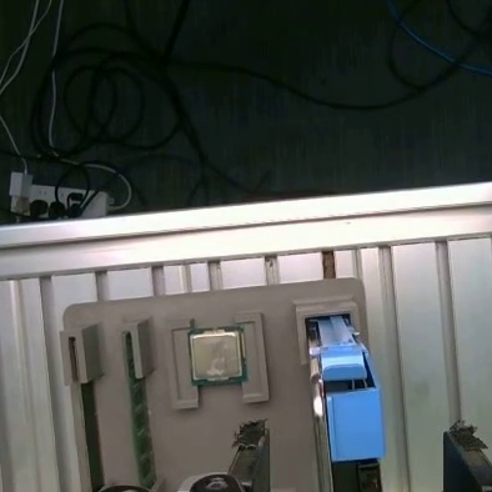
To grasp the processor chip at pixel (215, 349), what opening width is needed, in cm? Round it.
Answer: I'd estimate 4 cm.
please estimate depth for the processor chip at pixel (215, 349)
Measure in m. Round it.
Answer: The camera is 0.32 m from the processor chip at pixel (215, 349).
